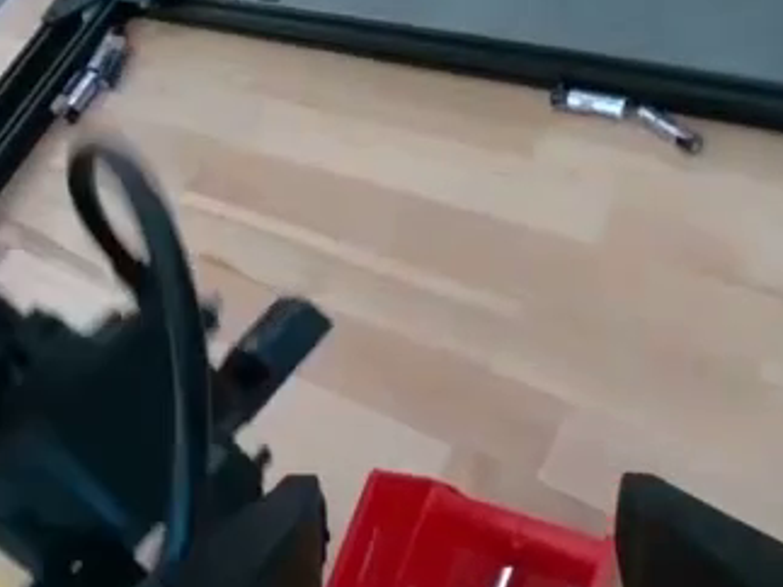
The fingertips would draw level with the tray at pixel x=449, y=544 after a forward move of 23.9cm.
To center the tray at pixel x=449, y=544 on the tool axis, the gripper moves 0.9cm right and 16.1cm down.
